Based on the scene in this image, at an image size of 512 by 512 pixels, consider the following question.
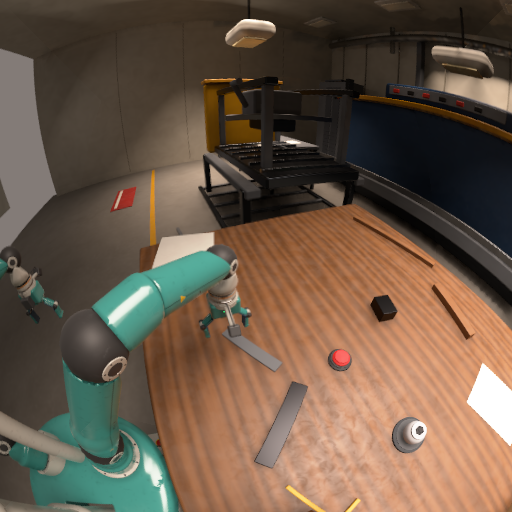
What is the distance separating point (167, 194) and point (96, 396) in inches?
170.05

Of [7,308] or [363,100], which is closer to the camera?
[7,308]

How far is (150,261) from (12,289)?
119.96 inches

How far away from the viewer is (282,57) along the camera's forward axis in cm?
510.3

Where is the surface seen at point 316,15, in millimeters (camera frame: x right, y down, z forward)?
(1523, -6056, 3308)

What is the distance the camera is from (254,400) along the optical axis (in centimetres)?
55.0

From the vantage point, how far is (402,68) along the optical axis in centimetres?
359.6

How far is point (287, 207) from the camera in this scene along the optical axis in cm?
339.4

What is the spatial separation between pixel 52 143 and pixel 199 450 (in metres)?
7.418

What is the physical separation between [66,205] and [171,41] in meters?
5.004

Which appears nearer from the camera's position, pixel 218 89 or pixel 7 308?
pixel 7 308

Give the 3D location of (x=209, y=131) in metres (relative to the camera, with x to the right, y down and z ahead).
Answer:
(-0.772, -2.066, 3.362)

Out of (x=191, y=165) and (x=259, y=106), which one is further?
(x=191, y=165)

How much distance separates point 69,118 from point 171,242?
6362 millimetres

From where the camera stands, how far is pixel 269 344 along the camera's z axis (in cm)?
70.3

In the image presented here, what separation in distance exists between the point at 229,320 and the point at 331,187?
4.404 meters

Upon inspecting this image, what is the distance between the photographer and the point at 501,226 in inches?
69.92

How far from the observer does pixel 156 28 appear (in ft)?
11.184

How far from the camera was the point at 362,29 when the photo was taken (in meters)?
3.578

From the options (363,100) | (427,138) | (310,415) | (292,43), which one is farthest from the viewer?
(292,43)

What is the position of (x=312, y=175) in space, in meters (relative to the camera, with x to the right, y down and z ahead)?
(0.578, -0.824, 2.197)

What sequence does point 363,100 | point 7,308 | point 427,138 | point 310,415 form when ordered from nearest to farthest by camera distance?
point 310,415
point 7,308
point 427,138
point 363,100

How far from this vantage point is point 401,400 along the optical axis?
0.500 metres
